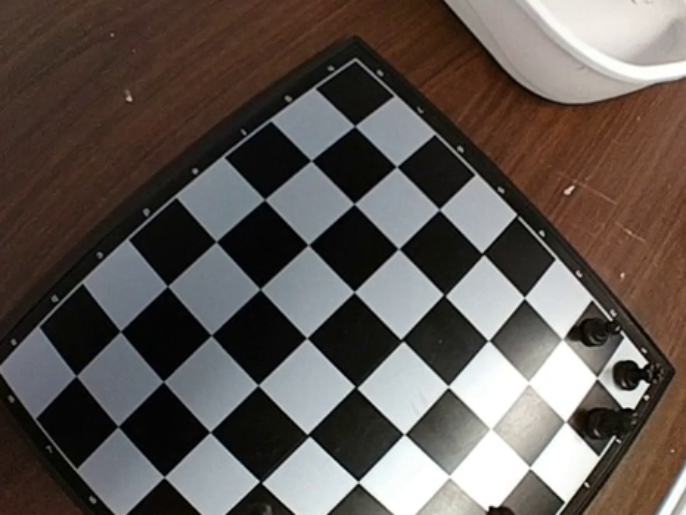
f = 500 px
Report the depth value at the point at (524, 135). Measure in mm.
291 millimeters

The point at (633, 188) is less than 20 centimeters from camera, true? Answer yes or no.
No

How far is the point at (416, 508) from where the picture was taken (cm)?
21.3 centimeters

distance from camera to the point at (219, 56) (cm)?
27.7 centimeters

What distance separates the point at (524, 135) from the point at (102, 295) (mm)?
258 millimeters

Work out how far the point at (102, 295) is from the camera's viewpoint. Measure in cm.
22.0 centimeters

